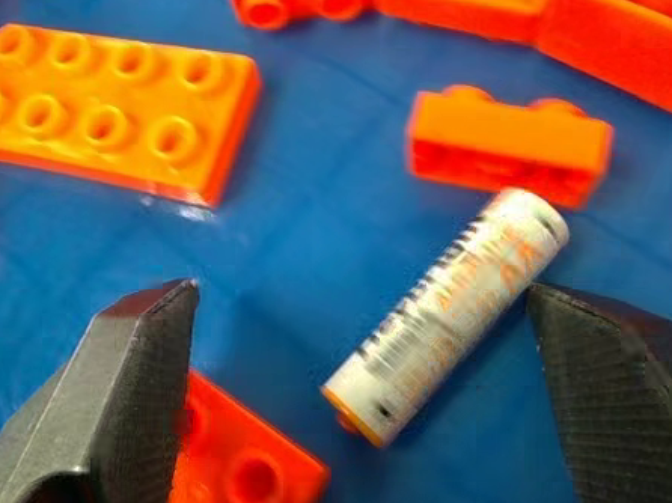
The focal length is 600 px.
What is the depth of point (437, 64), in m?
0.13
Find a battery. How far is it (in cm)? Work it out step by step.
Location: (472, 283)
Edge pixels: (415, 286), (477, 341)
Apparent span = sqrt((477 - 415)^2 + (341 - 286)^2) = 83 px
Real span: about 1.4 cm
Depth = focal length * real span / apparent span = 600 * 1.4 / 83 = 10.1 cm
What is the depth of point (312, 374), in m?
0.11
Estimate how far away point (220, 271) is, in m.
0.12
